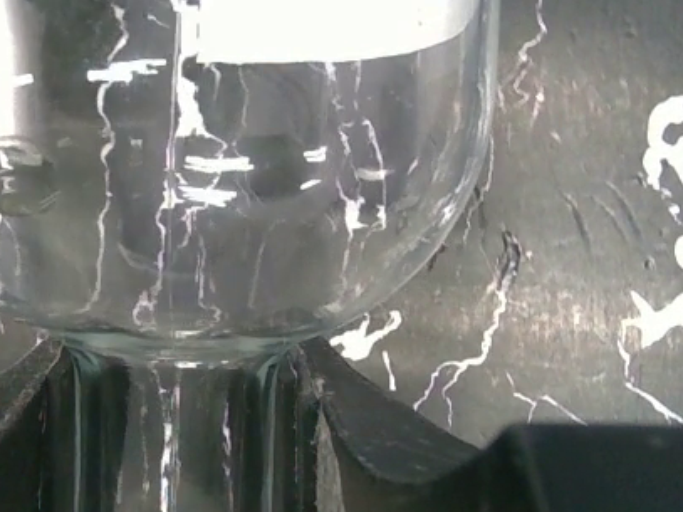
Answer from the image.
In camera coordinates, the surface at [163, 187] has a depth of 0.074 m.
The range from the camera to the surface at [566, 237] is 0.219 m.
The real-world distance between the surface at [250, 425] and the surface at [245, 140] is approximately 0.039 m.
The z-distance from the camera to the surface at [250, 425] is 0.094 m.
From where the picture was taken, the surface at [395, 442] is about 0.083 m away.
